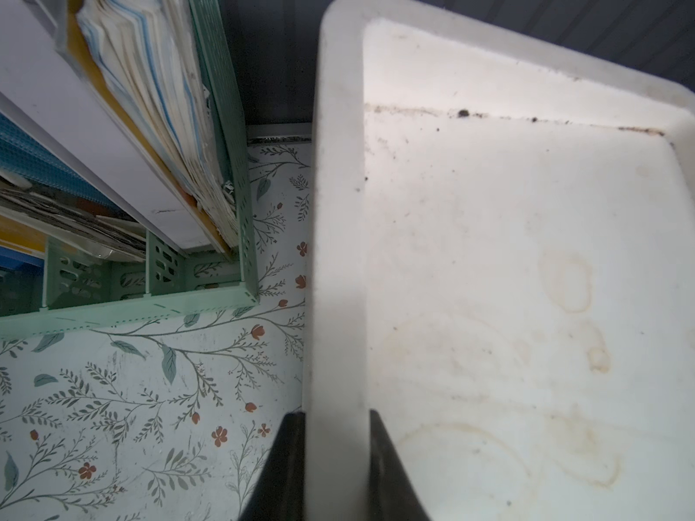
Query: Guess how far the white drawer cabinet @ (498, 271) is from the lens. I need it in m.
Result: Around 0.122 m.
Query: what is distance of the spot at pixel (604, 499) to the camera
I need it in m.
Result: Estimated at 0.113 m.
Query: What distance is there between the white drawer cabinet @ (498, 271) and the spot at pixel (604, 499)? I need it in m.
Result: Best guess: 0.084 m.
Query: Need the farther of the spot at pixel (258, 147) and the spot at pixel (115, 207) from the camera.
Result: The spot at pixel (258, 147) is further.
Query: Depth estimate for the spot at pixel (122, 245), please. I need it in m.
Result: 0.254 m, roughly.
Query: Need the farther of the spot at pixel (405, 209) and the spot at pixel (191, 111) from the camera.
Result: The spot at pixel (191, 111) is the farther one.
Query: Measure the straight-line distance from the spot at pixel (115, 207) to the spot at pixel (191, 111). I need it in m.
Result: Roughly 0.153 m.
